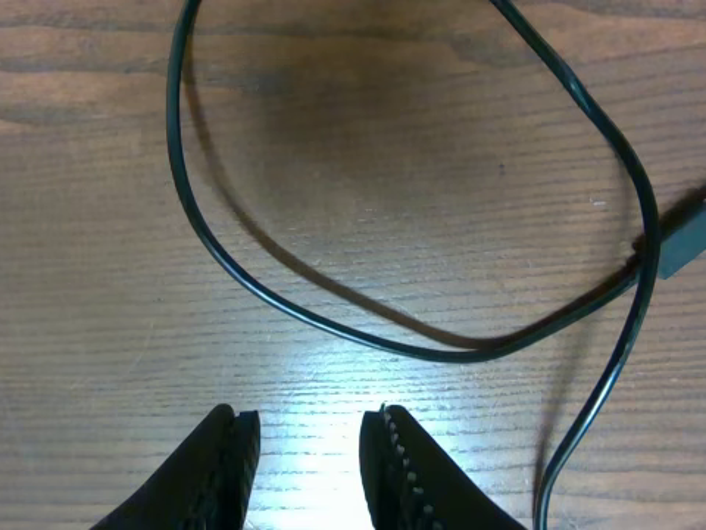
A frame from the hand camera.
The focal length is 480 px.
How far ahead, along the approach direction, is the black USB plug at [703, 227] from the gripper fingers, in inches? Round it.
Answer:
3 in.
I need to line up with the black USB plug at [703, 227]. How far sideways, in inches? Round it.
Answer:
Right by 6 in.
